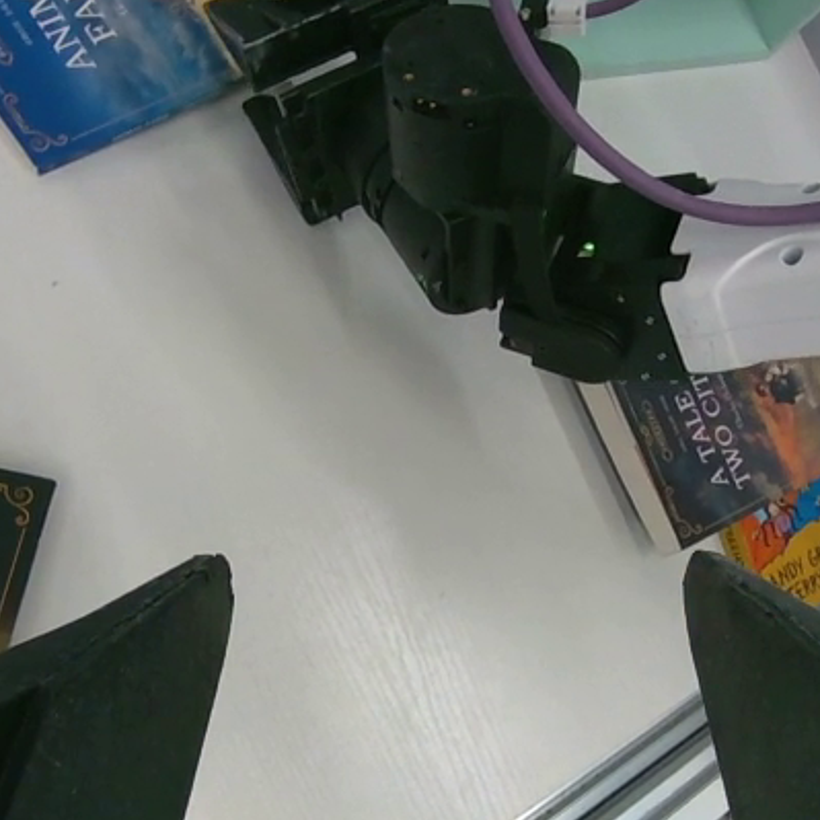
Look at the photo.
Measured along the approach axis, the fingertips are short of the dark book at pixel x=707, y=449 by 25.4 centimeters.
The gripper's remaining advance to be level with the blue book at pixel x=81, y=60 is 35.0 centimeters.
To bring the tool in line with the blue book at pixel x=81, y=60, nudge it left.
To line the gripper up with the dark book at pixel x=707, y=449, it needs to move 15.7 centimeters to the right.
